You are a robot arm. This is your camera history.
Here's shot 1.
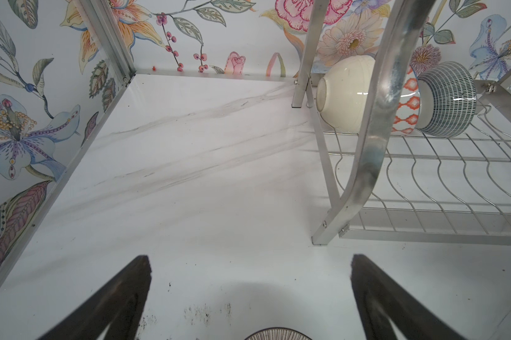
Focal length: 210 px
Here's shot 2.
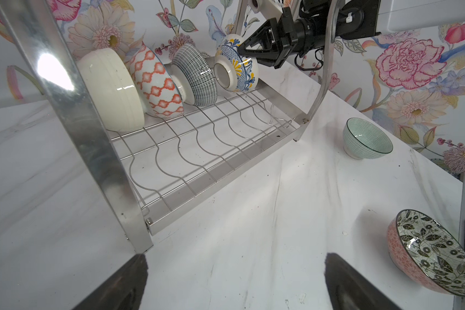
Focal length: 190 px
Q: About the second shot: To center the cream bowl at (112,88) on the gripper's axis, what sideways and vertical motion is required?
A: Go 0.157 m to the left and 0.058 m up.
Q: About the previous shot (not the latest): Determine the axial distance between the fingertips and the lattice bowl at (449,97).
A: 0.232 m or so.
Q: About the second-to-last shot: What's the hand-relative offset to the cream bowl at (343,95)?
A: To get to the cream bowl at (343,95): 0.136 m to the right, 0.019 m up and 0.237 m forward.
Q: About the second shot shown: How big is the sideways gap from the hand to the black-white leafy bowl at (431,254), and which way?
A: My estimate is 0.339 m to the right.
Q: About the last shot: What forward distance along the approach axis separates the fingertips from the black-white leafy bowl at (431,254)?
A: About 0.150 m along the axis.
